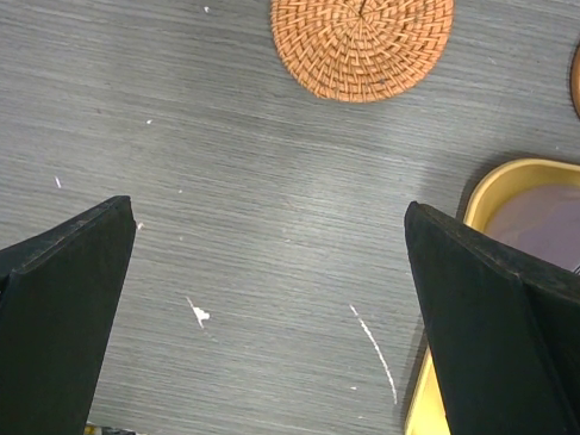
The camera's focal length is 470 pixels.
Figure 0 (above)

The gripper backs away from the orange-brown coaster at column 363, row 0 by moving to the left.
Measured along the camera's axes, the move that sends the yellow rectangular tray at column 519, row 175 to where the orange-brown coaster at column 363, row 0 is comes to 9.2 cm left, 9.6 cm up and 1.3 cm back.
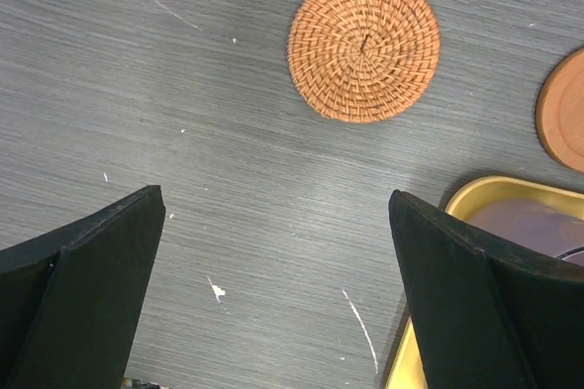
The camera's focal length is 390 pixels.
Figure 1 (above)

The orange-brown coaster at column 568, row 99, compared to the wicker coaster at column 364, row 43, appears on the right side in the image.
